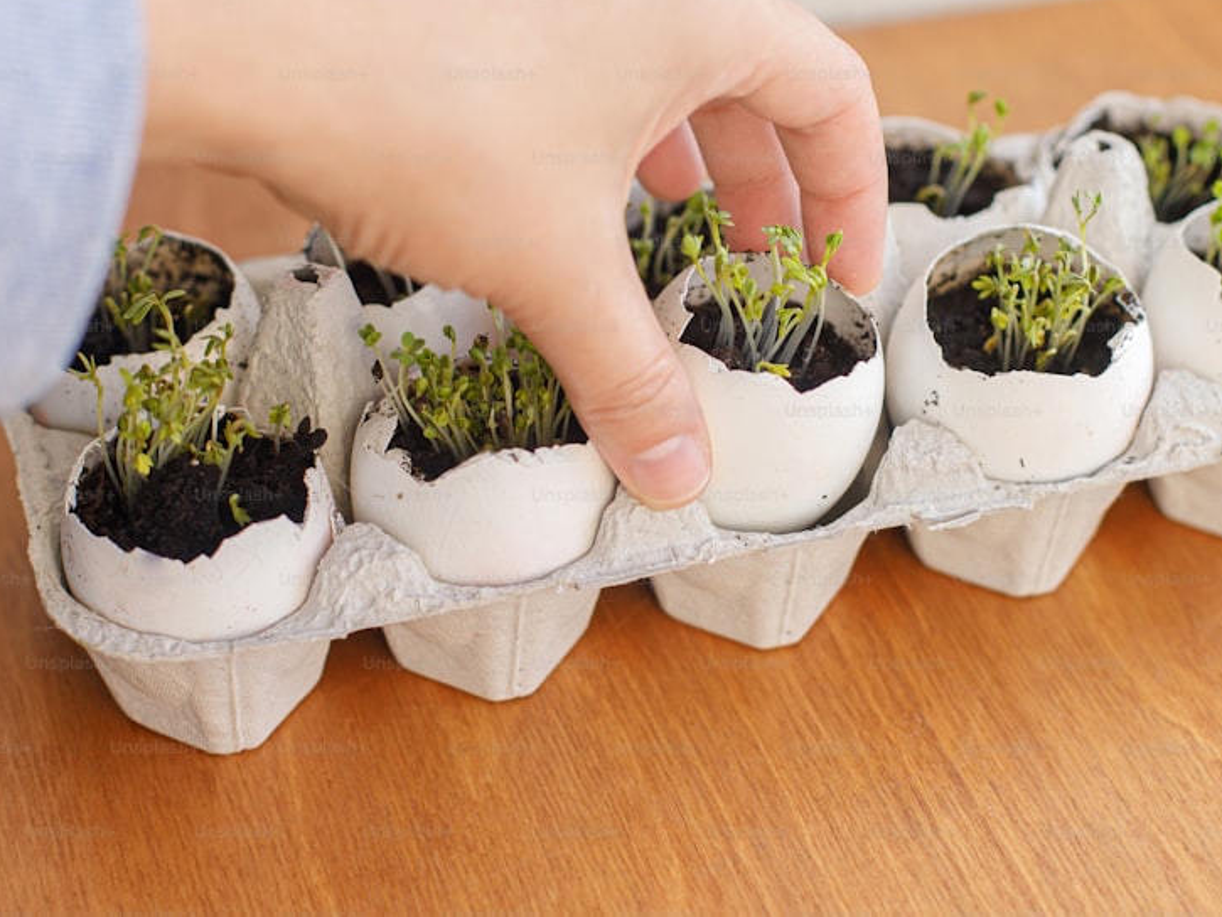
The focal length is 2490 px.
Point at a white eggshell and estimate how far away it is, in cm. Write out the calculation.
Location: (201, 584)
Opposite edges: (66, 580), (319, 560)
Span in pixels = √((319 - 66)² + (580 - 560)²) = 254 px
True span ≈ 4.2 cm
Distance from the camera = focal length · true span / span in pixels = 2490 · 4.2 / 254 = 41.2 cm
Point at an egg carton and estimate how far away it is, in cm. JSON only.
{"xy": [671, 543], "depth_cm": 42.6}
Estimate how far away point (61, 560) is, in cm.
42.1
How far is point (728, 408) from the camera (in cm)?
42.4
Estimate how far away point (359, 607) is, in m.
0.41
